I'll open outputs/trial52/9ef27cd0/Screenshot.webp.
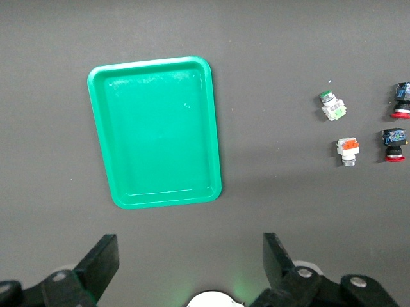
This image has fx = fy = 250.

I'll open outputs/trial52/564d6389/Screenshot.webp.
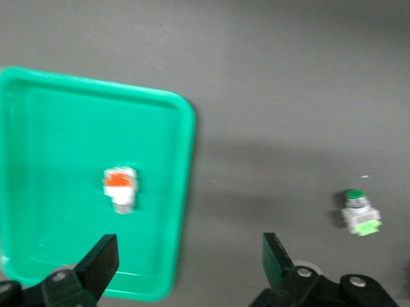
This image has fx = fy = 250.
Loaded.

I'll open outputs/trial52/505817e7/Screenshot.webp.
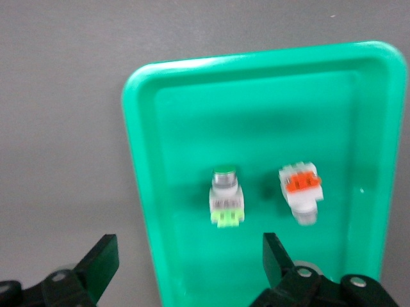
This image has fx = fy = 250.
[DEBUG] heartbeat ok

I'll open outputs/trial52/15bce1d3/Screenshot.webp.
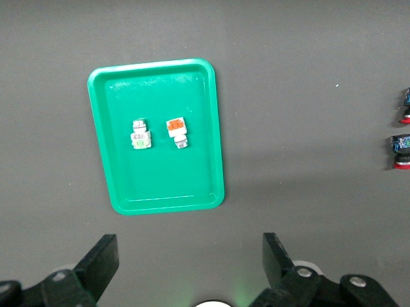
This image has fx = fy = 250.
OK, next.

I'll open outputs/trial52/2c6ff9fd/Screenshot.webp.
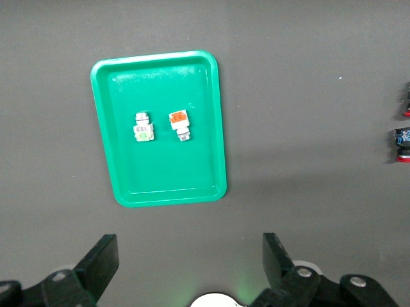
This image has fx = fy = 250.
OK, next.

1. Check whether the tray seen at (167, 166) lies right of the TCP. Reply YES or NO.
NO.
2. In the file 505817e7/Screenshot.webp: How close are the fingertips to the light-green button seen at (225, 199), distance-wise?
Around 0.105 metres.
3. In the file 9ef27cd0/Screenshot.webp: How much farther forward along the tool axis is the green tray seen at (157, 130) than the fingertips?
Around 0.419 metres.
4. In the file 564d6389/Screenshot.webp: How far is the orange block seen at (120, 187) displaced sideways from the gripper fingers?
0.109 metres left.
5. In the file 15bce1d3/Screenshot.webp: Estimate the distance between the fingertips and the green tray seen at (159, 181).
Around 0.434 metres.
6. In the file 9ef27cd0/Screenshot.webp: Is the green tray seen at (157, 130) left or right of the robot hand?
Left.
